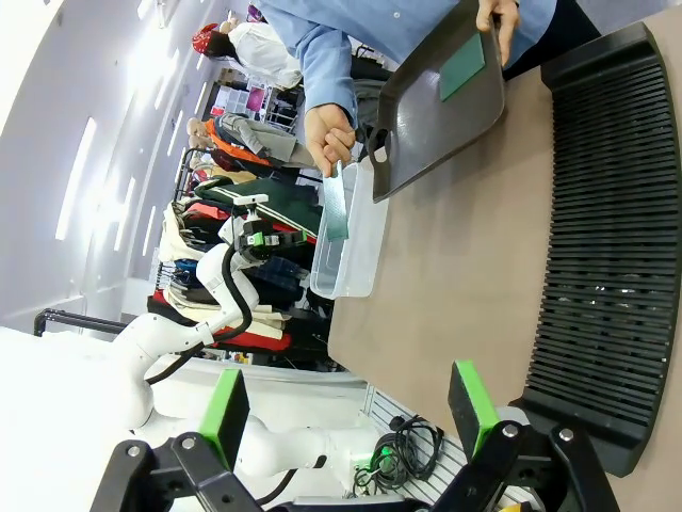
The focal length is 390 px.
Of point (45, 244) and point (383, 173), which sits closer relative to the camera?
point (383, 173)

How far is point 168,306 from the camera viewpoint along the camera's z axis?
1.97 m

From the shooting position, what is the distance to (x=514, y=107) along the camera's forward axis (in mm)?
546

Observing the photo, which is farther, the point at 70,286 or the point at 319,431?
the point at 70,286

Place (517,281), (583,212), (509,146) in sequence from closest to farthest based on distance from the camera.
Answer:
1. (583,212)
2. (517,281)
3. (509,146)

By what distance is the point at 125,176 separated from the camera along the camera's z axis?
4581 millimetres

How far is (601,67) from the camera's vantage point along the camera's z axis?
0.35 meters

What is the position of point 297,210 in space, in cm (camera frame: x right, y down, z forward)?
(-22.8, -27.9, 198.0)

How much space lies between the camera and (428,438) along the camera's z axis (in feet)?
2.68

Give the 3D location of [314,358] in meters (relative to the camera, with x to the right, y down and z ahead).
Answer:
(-0.180, 0.637, 2.532)

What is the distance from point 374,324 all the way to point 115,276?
216.65 inches

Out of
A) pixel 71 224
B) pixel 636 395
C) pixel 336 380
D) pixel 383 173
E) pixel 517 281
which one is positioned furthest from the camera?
pixel 71 224

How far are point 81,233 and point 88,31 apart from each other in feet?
6.75

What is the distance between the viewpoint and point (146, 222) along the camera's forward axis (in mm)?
6606

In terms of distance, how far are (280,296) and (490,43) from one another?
5.935 ft

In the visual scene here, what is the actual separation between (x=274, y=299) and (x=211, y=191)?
2.243ft

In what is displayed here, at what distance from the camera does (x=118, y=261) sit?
522.3 centimetres

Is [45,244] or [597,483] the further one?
[45,244]

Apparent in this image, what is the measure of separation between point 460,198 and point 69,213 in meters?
3.57

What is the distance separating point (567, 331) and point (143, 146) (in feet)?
19.81

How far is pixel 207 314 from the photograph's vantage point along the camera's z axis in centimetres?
194.9

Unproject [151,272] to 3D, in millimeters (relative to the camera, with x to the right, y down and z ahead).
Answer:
(-3468, 150, 6442)

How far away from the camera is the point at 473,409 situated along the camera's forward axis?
0.11 meters
